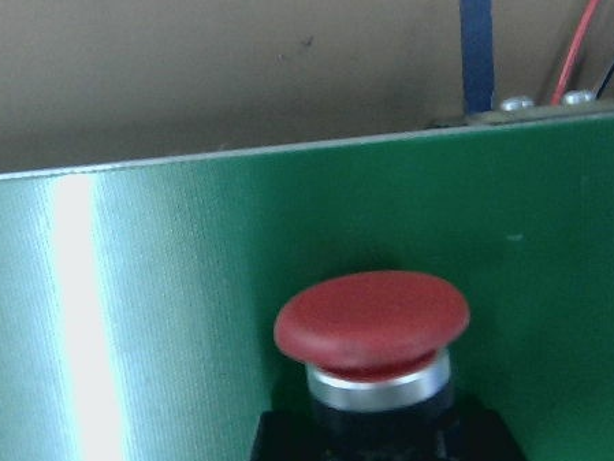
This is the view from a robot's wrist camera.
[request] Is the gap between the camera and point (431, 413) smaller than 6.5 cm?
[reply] no
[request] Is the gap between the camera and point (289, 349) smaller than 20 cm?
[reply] yes
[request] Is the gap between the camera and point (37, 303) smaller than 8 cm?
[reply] no
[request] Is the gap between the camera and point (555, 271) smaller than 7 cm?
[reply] no
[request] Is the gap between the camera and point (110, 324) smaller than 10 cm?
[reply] no
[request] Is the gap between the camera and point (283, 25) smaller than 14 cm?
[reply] no
